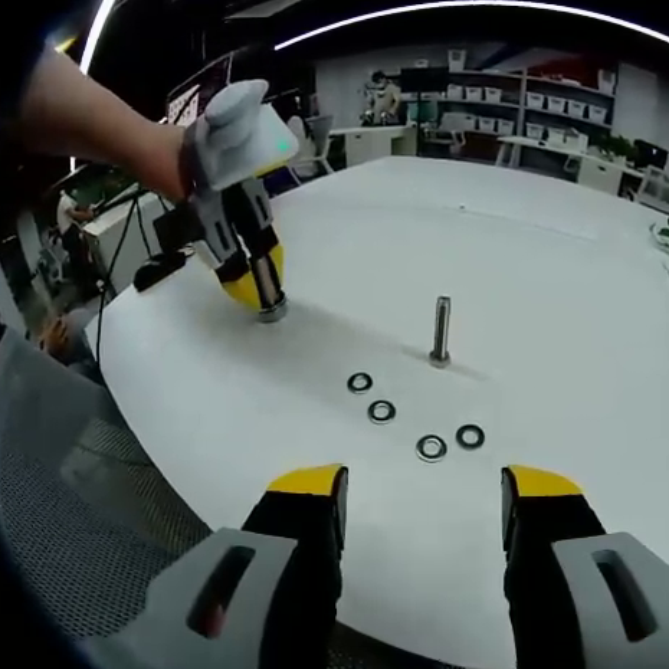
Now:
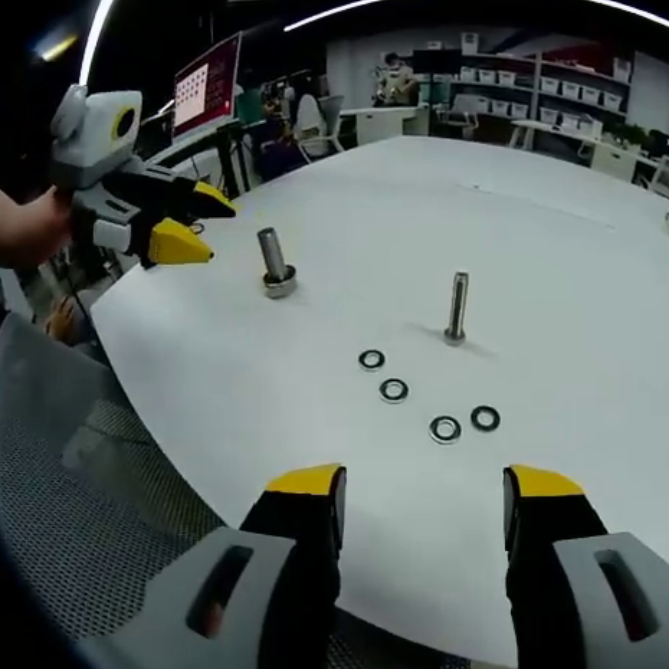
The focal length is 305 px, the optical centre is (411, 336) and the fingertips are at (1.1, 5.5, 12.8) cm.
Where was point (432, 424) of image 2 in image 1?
[418, 443]
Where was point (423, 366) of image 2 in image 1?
[410, 388]
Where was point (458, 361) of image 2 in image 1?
[444, 382]
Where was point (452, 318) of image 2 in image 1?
[436, 341]
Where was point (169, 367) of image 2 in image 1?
[163, 388]
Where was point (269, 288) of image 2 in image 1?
[261, 313]
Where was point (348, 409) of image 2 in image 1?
[337, 430]
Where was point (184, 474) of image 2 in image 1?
[181, 493]
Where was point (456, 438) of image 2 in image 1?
[442, 456]
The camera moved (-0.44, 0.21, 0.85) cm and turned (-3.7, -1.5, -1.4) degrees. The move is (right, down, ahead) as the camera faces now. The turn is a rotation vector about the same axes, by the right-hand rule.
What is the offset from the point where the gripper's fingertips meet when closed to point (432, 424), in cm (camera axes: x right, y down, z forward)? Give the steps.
Match in image 1: (418, 443)
Lens distortion: small
Corrected for the turn = (418, 443) rotated by (3.7, 1.5, 1.4) degrees = (423, 422)
Shift in x = 423 − 432 = -9 px, too small to triangulate
Depth by eye ≈ 18.7 cm
Right of the camera = (x − centre x) × depth / focal length = (432 − 411) × 18.7 / 305 = 1.3 cm
Down from the camera = (y − centre y) × depth / focal length = (424 − 336) × 18.7 / 305 = 5.4 cm
Offset = (right, down, depth) − fingertips = (1.3, 5.4, 18.7) − (1.1, 5.5, 12.8) = (0.2, -0.1, 5.9) cm
Between the fingers? no
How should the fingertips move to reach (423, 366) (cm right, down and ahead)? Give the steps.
Match in image 1: (410, 388)
Lens distortion: small
Corrected for the turn = (410, 388) rotated by (3.7, 1.5, 1.4) degrees = (417, 368)
Shift in x = 417 − 423 = -6 px, too small to triangulate
Depth by eye ≈ 22.0 cm
Right of the camera = (x − centre x) × depth / focal length = (423 − 411) × 22.0 / 305 = 0.9 cm
Down from the camera = (y − centre y) × depth / focal length = (366 − 336) × 22.0 / 305 = 2.2 cm
Offset = (right, down, depth) − fingertips = (0.9, 2.2, 22.0) − (1.1, 5.5, 12.8) = (-0.2, -3.3, 9.2) cm
Between the fingers? no
